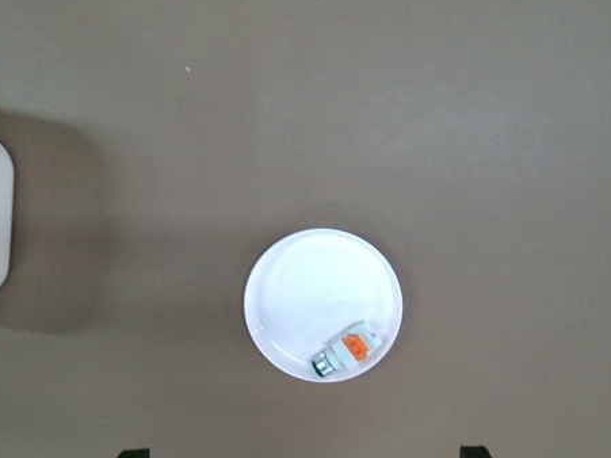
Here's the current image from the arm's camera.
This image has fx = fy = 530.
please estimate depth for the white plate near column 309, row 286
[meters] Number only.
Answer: 0.616
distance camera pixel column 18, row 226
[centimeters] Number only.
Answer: 64.9
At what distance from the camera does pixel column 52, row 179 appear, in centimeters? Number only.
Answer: 64.0
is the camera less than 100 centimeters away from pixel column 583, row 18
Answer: Yes
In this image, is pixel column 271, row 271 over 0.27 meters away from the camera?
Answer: Yes
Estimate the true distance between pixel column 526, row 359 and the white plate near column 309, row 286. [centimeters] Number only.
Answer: 27.8
